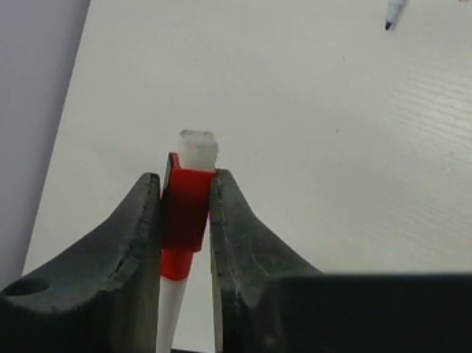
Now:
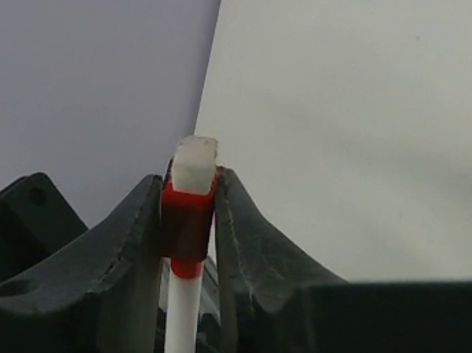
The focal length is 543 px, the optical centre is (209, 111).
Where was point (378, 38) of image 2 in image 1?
[287, 124]
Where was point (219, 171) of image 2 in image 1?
on the gripper
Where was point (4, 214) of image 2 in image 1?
moved
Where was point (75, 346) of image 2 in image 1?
on the gripper
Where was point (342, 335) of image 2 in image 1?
on the gripper
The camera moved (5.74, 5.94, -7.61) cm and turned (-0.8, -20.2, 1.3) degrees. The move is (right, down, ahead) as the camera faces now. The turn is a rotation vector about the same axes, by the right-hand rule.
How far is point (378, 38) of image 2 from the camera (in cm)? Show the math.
Match in image 1: (287, 124)
Lens distortion: small
With the camera's turn undone = (287, 124) rotated by (0.8, 20.2, -1.3) degrees = (502, 113)
Parallax in x = 502 − 378 = 124 px
Pixels from centre = 502 − 209 = 293 px
Depth = (focal length × move right − pixels from centre × move ahead) / parallax = (543 × 5.74 − 293 × (-7.61)) / 124 = (3116.82 − (-2229.73)) / 124 = 5346.55 / 124 = 43.1 cm
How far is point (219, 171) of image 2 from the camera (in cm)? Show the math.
Match in image 1: it moves with the camera, so can't triangulate
Depth by eye ≈ 13.8 cm
